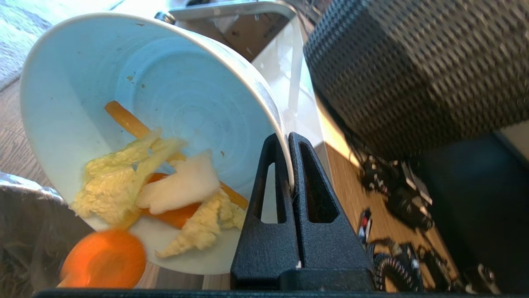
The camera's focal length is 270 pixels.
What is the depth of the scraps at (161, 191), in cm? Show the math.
Actual size ≈ 8.4 cm
Edges: (96, 158), (230, 227)
Apparent size = √((230 − 96)² + (227 − 158)²) = 151 px
Depth = focal length × actual size / apparent size = 270 × 8.4 / 151 = 15.0 cm
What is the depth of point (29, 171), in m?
0.507
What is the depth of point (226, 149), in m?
0.165
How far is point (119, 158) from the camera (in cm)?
14.5
